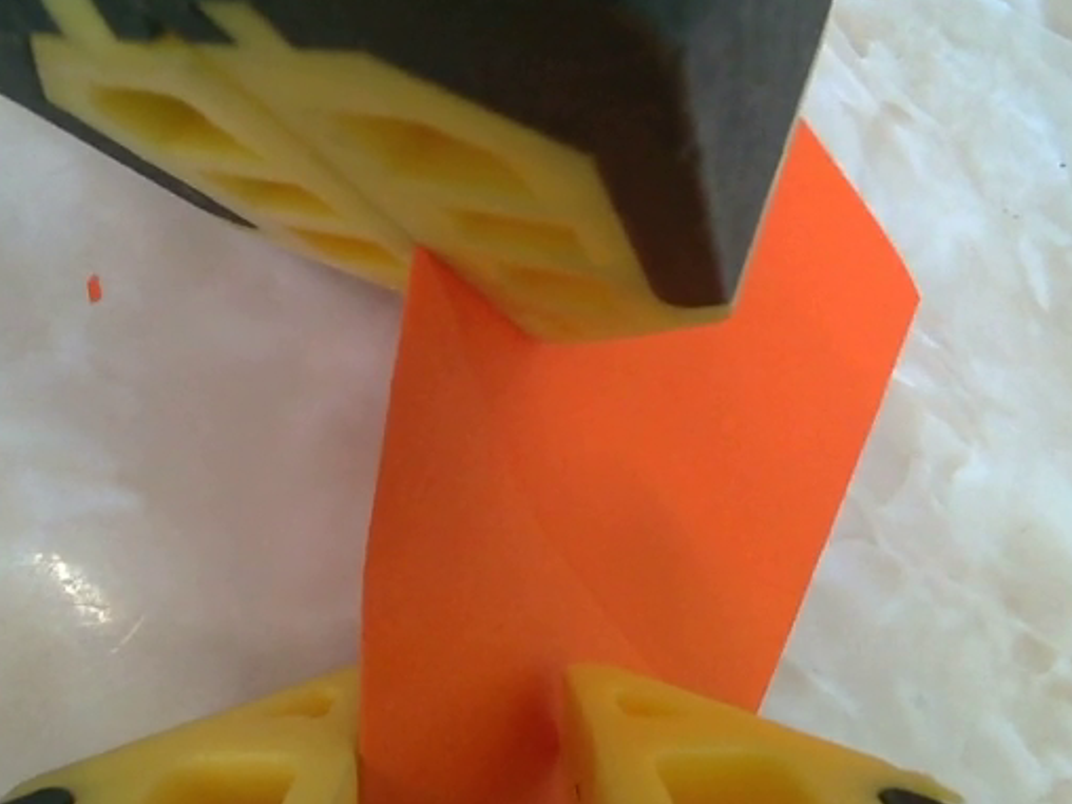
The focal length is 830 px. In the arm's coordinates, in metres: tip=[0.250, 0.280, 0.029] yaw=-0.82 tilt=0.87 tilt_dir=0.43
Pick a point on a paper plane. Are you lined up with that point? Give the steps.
Paper plane: pixel (644, 486)
Spot straight below the gripper: (480, 704)
Offset right in the image ~ 0.029 m
Offset up in the image ~ 0.029 m
Image right, in the arm's axes = (cos(yaw), sin(yaw)) = (cos(-0.82), sin(-0.82)) = (0.682, -0.731)
Image up, in the arm's axes = (-sin(yaw), cos(yaw)) = (0.731, 0.682)
Move = offset right * image right + offset up * image up = 0.029 * (0.682, -0.731) + 0.029 * (0.731, 0.682) = (0.041, -0.001) m
Goal = tip + move = (0.250, 0.280) + (0.041, -0.001) = (0.291, 0.279) m
Distance to move = sqrt(0.041**2 + (-0.001)**2) = 0.041 m
Lined up (within 0.02 m)? 0.041 >= 0.02, so no
